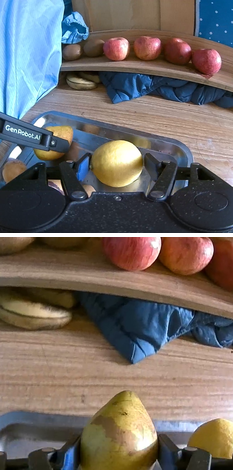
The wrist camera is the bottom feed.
The photo places the wooden shelf near (86, 276) at a depth of 21.8 cm.
Of the lemon near (218, 438) and the yellow-green pear near (119, 445), the one sitting further away is the lemon.
Straight-line distance, the metal tray near (8, 435) to the wooden table near (39, 373): 7.2 cm.
distance from the lemon near (218, 438) to the wooden shelf near (86, 276) is roughly 18.5 cm
Along the camera's viewing axis, the metal tray near (8, 435) is 15.8 cm out.
The distance between the camera and the wooden table near (39, 373) comes out to 21.5 cm.
